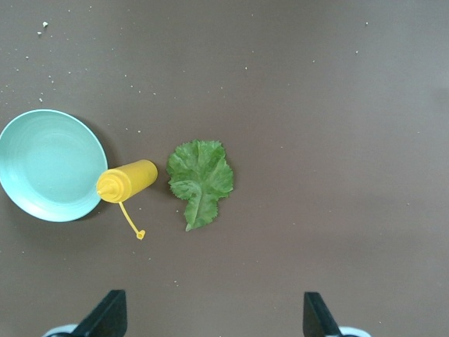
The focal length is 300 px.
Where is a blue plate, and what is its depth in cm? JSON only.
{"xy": [51, 160], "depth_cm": 54.3}
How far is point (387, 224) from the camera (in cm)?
56.4
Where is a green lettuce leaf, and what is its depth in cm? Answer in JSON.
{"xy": [201, 179], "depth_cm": 54.1}
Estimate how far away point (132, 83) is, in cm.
51.7
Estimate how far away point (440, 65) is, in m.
0.504
